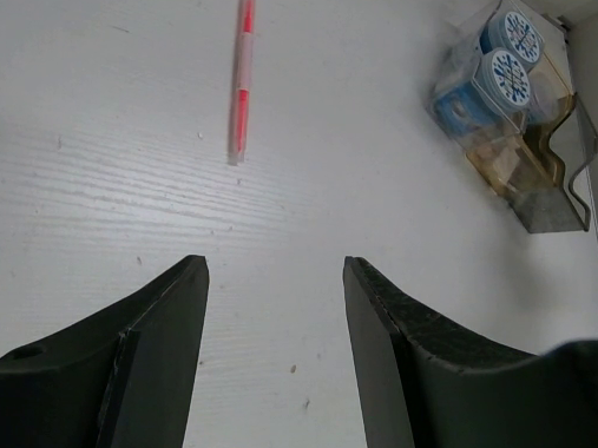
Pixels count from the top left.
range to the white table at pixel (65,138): 10.1in
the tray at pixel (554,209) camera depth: 19.8in
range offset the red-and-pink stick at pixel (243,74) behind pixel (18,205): 3.9in
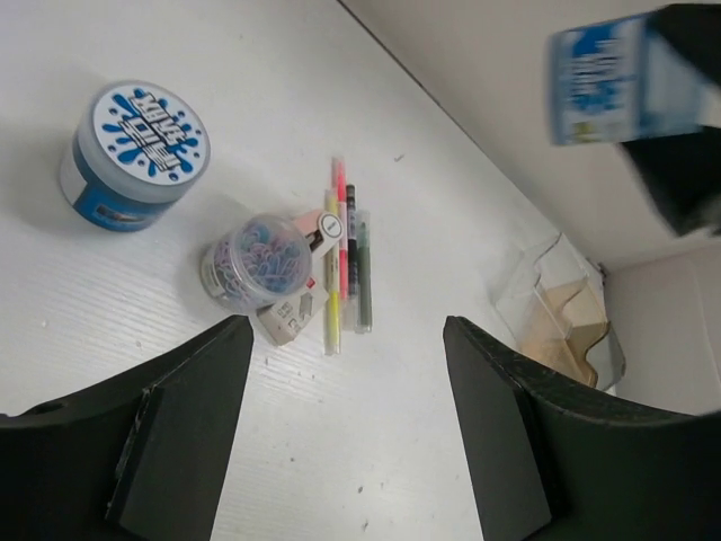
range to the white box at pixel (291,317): 13.0in
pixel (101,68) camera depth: 11.6in
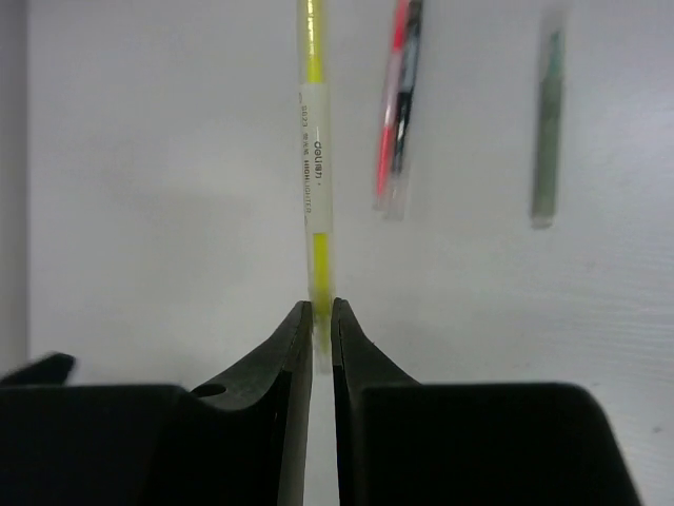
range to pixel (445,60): 10.5in
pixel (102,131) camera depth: 17.8in
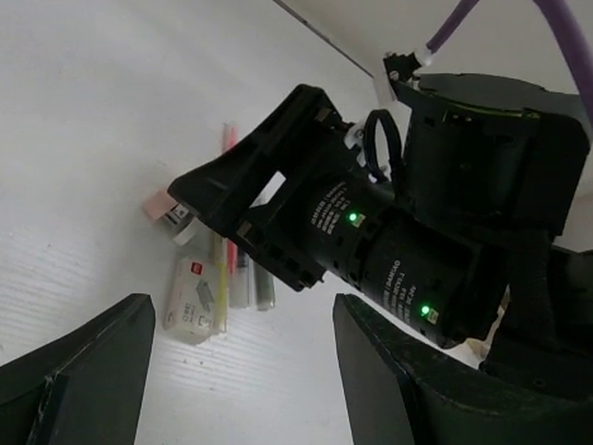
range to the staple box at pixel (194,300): 13.5in
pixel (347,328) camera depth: 4.9in
